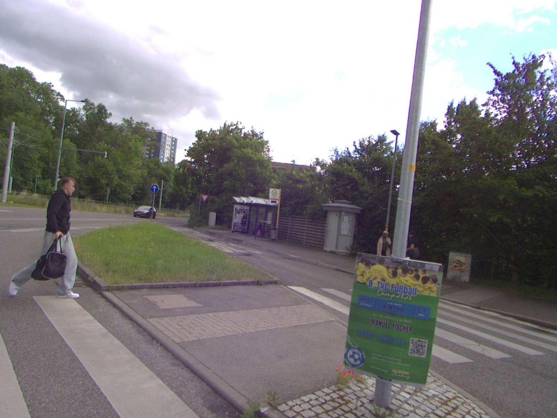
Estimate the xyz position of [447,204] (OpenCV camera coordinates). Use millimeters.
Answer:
(7282, -178, 15193)

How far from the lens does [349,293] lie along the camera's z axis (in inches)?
354

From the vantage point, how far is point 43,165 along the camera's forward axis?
5841 centimetres

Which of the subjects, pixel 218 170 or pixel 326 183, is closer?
pixel 326 183

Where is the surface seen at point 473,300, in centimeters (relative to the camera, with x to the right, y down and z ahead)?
(603, 273, 1087)

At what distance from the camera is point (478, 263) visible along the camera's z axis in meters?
16.6

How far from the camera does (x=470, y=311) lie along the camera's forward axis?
30.2ft

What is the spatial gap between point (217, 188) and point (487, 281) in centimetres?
2671

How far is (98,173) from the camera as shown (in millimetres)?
69152

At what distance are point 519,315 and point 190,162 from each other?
42.2 meters

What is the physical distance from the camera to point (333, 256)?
17.0 meters

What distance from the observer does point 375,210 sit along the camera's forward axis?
19.8m

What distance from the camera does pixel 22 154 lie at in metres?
50.9

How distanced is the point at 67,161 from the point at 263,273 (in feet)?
239

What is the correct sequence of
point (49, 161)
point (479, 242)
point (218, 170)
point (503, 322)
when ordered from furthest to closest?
point (49, 161)
point (218, 170)
point (479, 242)
point (503, 322)

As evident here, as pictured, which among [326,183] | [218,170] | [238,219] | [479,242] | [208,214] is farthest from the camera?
[218,170]

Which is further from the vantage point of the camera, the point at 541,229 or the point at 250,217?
the point at 250,217

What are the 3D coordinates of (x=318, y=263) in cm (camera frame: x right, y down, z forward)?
(162, 213, 1410)

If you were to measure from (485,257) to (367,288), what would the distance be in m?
9.25

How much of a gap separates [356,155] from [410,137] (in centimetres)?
1929

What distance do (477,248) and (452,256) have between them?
190 inches

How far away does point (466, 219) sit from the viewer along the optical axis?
16.0 m

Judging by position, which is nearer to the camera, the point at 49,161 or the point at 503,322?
the point at 503,322
